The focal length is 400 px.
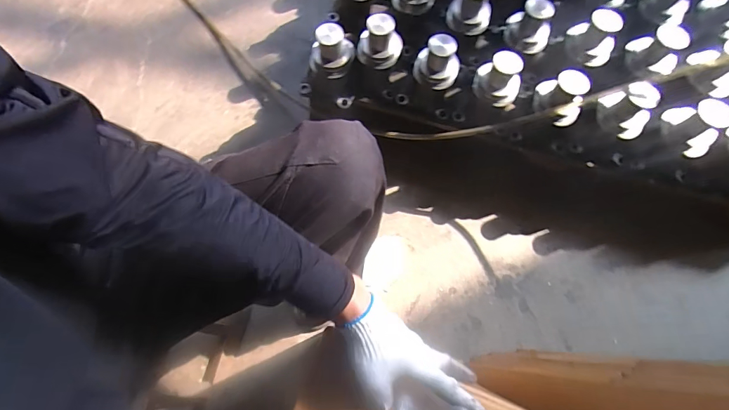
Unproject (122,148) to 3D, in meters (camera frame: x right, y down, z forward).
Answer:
(-0.163, -0.038, 0.272)

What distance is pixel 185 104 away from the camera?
0.98 metres

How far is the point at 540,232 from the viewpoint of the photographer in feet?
2.80

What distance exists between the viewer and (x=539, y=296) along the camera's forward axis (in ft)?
2.68

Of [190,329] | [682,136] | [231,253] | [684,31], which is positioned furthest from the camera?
[684,31]

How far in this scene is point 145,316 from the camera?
446 mm

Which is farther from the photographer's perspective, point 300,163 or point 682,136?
point 682,136

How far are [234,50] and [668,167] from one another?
3.141 ft

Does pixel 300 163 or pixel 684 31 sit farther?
pixel 684 31

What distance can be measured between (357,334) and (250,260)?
140mm

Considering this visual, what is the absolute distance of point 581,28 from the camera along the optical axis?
737 mm

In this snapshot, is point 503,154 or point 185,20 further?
point 185,20

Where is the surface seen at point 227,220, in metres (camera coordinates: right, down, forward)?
(-0.108, 0.012, 0.317)

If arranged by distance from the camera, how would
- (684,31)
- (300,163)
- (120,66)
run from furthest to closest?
(120,66)
(684,31)
(300,163)

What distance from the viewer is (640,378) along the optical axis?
45.4 cm

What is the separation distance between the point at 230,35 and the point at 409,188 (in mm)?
601

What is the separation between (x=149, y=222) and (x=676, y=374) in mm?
532

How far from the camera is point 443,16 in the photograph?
83.3cm

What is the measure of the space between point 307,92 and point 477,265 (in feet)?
1.62

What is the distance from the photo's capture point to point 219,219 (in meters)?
0.31

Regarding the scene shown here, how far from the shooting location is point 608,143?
72.5cm

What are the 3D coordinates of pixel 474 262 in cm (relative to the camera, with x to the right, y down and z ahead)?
(22.8, 11.9, 83.7)

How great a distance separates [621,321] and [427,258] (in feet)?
1.32
